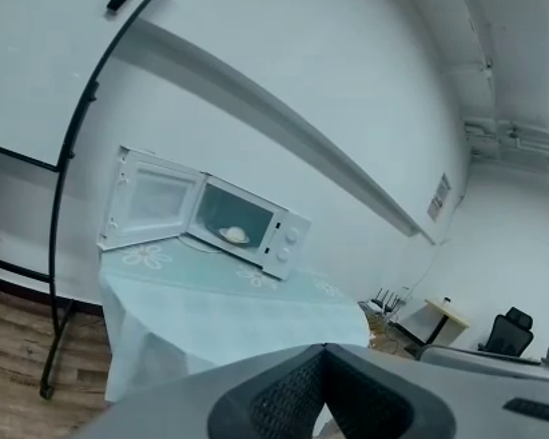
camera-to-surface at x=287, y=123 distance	4 ft
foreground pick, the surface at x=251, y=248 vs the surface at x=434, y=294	the surface at x=251, y=248
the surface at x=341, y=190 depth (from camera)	5 ft
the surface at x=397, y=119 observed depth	4 ft
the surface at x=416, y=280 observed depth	8 ft
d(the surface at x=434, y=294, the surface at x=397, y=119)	8 ft
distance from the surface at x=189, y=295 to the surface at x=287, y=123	4 ft
